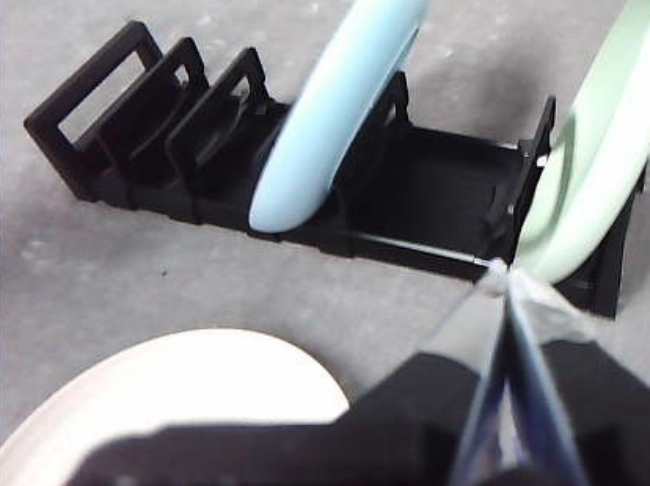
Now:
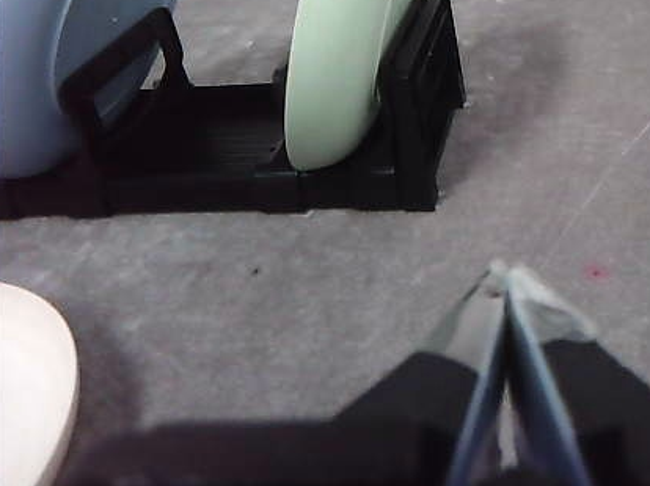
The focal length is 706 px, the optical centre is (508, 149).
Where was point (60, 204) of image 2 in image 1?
[314, 242]
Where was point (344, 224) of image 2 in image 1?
hidden
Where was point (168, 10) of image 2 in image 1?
[401, 65]
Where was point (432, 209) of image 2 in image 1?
[613, 317]
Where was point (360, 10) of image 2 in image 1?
[605, 223]
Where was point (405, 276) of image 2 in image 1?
hidden
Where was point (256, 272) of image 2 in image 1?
hidden
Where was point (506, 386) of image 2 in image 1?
on the gripper
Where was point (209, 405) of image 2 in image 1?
hidden
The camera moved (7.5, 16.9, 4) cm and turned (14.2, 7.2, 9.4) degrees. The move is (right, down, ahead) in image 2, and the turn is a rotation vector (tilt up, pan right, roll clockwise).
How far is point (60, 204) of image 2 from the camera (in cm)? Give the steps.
Match in image 1: (314, 242)
Lens distortion: small
Without the rotation = (314, 242) rotated by (-14.2, -7.2, -9.4) degrees = (232, 481)
Parallax in y = 481 − 204 = 277 px
Pixels from centre = 481 − 149 = 332 px
Depth = (focal length × move down − pixels from centre × move ahead) / parallax = (706 × 16.9 − 332 × 4) / 277 = (11931.4 − 1328) / 277 = 10603.4 / 277 = 38.3 cm
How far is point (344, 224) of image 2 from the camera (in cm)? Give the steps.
Match in image 1: hidden, so can't triangulate
Depth by eye ≈ 35.8 cm
